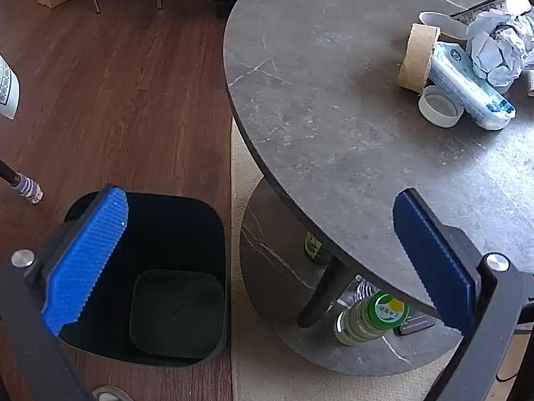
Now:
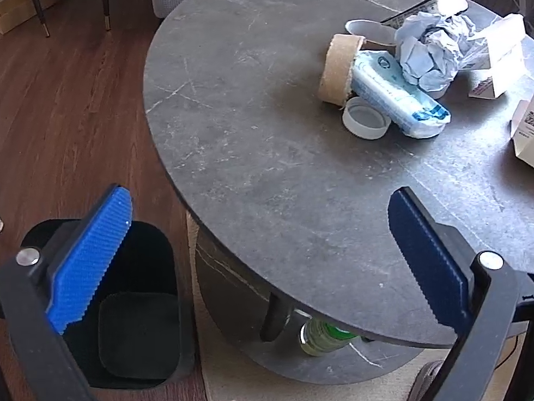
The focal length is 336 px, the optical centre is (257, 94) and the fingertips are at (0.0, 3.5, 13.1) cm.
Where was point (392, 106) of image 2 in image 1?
[468, 96]
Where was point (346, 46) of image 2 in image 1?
[425, 35]
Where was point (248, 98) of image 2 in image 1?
[329, 79]
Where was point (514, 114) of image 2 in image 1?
out of view
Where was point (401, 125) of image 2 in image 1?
[474, 115]
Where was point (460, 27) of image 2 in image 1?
[526, 27]
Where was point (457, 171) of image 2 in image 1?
[519, 165]
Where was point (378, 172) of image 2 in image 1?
[451, 158]
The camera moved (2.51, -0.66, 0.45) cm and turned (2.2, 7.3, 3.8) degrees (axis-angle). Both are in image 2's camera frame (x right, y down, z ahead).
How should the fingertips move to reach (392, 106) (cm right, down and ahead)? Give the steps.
Same point in image 1: (468, 96)
Lens distortion: too large to triangulate
Depth ≈ 18.4 cm
Right of the camera ≈ 7.9 cm
Down from the camera ≈ 0.7 cm
From the fingertips = (right, down, depth) - fingertips = (7.9, 0.7, 18.4) - (0.0, 3.5, 13.1) = (7.9, -2.8, 5.3) cm
Between the fingers? no
